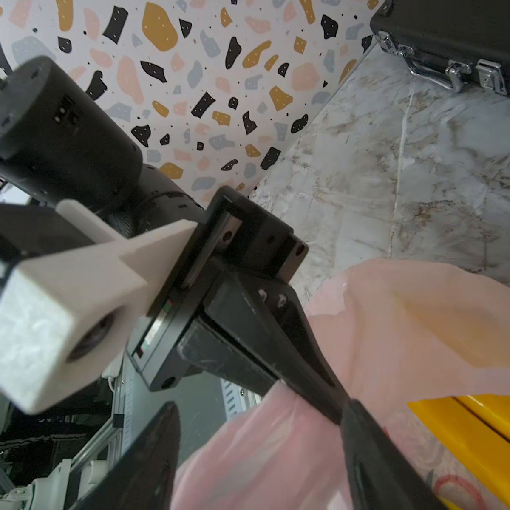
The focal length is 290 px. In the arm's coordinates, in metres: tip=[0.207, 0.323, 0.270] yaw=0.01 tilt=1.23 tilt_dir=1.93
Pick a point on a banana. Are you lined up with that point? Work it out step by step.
Banana: pixel (480, 444)
Spot straight below the gripper: (456, 449)
Gap right in the picture ≈ 0.017 m
Gap up in the picture ≈ 0.003 m
Picture right, in the arm's axes = (cos(yaw), sin(yaw)) = (cos(0.01), sin(0.01)) = (1.000, 0.010)
Picture up, in the arm's axes = (-sin(yaw), cos(yaw)) = (-0.010, 1.000)
Move = gap right * picture right + gap up * picture up = 0.017 * (1.000, 0.010) + 0.003 * (-0.010, 1.000) = (0.017, 0.003) m
Goal = tip + move = (0.207, 0.323) + (0.017, 0.003) = (0.224, 0.326) m
Distance to move = sqrt(0.017^2 + 0.003^2) = 0.017 m
Lined up (within 0.02 m)? 0.017 < 0.02, so yes
